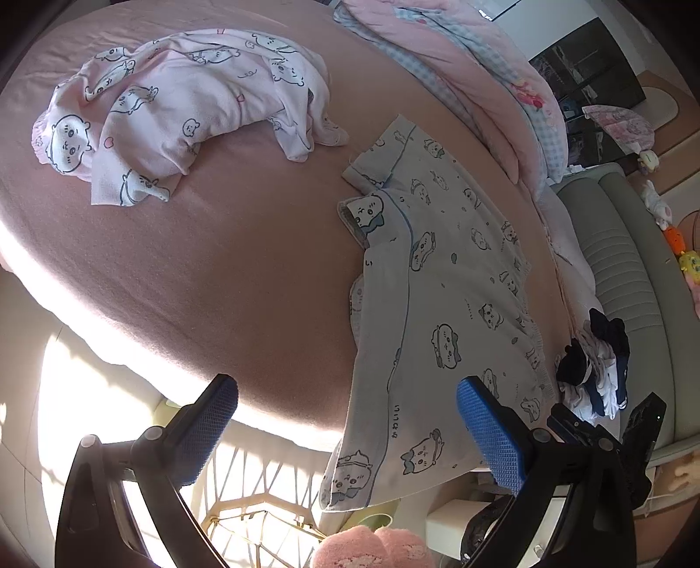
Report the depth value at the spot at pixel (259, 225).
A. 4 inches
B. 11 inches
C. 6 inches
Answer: C
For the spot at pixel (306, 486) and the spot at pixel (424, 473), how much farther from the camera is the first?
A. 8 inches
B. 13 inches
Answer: B
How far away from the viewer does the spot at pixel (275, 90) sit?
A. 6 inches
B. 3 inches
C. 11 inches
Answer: A
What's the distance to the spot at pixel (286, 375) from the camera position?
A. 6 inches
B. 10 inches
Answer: A
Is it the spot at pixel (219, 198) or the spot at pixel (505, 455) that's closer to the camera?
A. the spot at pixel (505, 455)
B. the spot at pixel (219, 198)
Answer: A
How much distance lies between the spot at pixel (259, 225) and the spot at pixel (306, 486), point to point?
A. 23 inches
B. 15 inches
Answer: A
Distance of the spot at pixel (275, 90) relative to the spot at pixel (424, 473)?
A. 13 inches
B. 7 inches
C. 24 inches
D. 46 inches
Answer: A
